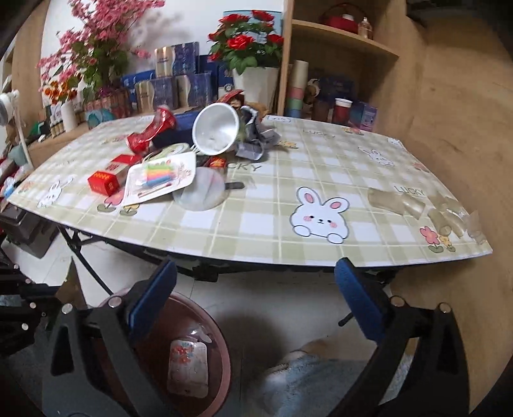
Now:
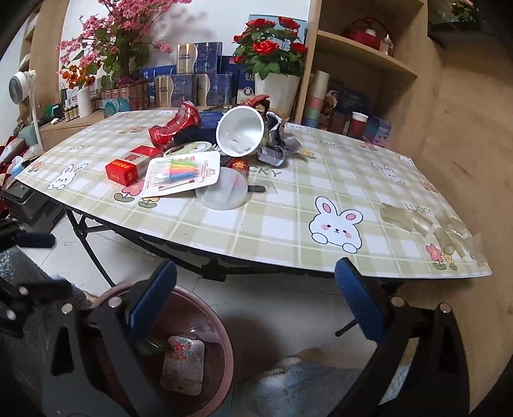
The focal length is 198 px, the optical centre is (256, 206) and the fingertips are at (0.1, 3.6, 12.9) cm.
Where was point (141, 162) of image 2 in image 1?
[120, 170]
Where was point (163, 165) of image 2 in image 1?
[141, 172]
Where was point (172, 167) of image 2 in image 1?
[149, 173]
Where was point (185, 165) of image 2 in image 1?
[161, 170]
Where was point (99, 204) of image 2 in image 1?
[84, 217]
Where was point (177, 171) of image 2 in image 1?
[154, 176]
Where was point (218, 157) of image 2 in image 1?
[193, 158]
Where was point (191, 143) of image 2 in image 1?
[169, 146]
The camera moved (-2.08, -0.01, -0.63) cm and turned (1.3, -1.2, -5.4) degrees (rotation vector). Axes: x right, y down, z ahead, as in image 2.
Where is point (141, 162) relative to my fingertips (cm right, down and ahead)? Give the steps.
Same point in image 1: (120, 170)
Lens distortion: too large to triangulate
Depth: about 25.6 cm
Right of the camera: about -17.4 cm
Down from the camera: about -6.6 cm
Offset = (right, down, depth) - fingertips = (-17.4, -6.6, 25.6) - (0.1, 3.6, 12.9) = (-17.5, -10.2, 12.7) cm
Would the fingertips close on that exact spot? no
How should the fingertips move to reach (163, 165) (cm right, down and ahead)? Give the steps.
Same point in image 1: (141, 172)
Lens distortion: too large to triangulate
Depth: about 24.6 cm
Right of the camera: about -12.7 cm
Down from the camera: about -5.5 cm
Offset = (right, down, depth) - fingertips = (-12.7, -5.5, 24.6) - (0.1, 3.6, 12.9) = (-12.8, -9.1, 11.7) cm
Would the fingertips close on that exact spot? no
